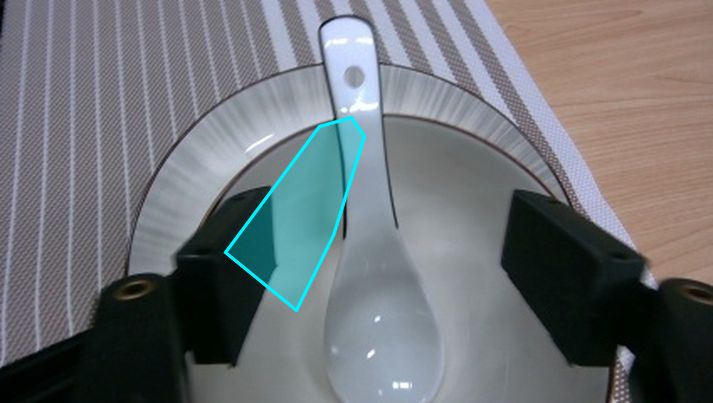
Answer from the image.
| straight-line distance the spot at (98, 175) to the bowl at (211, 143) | 7.0 cm. |
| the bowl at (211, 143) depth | 16.6 cm. |
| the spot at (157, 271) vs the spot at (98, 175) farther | The spot at (98, 175). |
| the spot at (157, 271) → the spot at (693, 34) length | 36.0 cm. |
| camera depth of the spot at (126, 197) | 18.1 cm. |
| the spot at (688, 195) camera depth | 19.9 cm. |
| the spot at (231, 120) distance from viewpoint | 17.0 cm. |
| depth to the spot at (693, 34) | 25.1 cm. |
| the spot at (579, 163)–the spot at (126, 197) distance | 24.2 cm. |
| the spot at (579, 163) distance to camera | 20.4 cm. |
